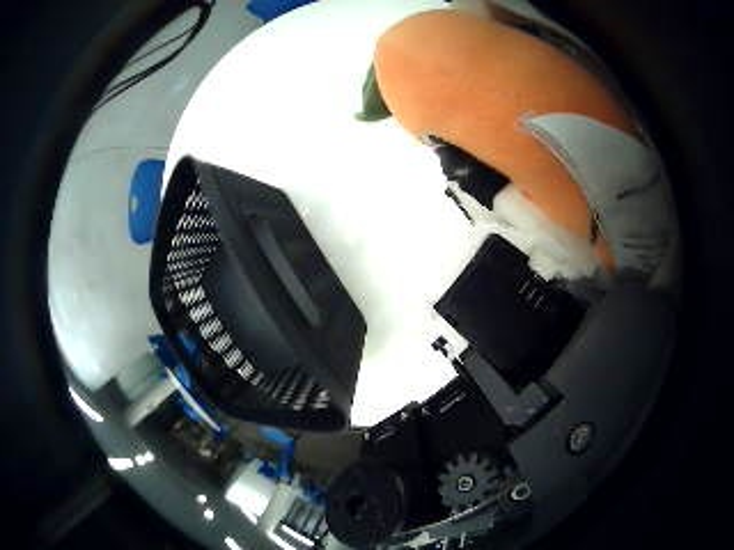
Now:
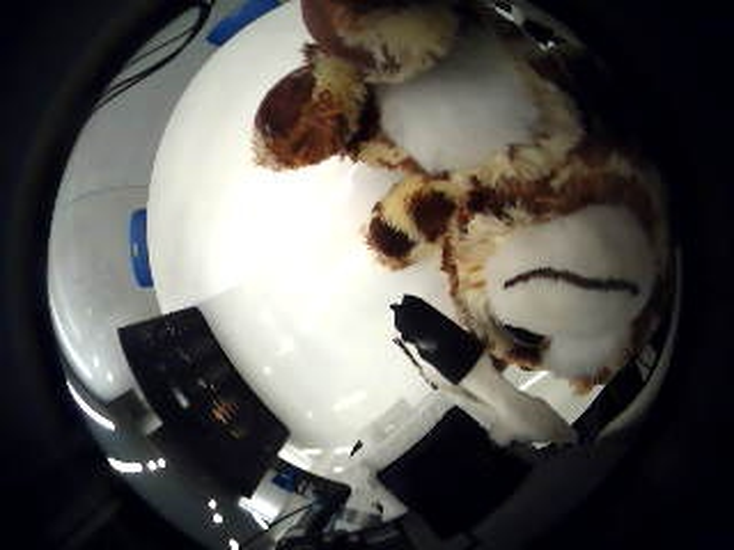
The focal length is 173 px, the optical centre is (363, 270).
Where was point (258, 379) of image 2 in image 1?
[354, 248]
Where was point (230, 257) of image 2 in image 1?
[368, 126]
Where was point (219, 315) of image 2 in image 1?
[321, 182]
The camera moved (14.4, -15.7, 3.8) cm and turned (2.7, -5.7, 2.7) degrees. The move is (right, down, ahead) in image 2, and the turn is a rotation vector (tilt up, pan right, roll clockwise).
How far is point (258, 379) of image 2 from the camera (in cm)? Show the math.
Same point in image 1: (354, 248)
Lens distortion: too large to triangulate
Depth by eye: about 17.7 cm
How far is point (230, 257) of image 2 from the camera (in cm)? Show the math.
Same point in image 1: (368, 126)
Lens distortion: too large to triangulate
Depth by eye: about 14.2 cm
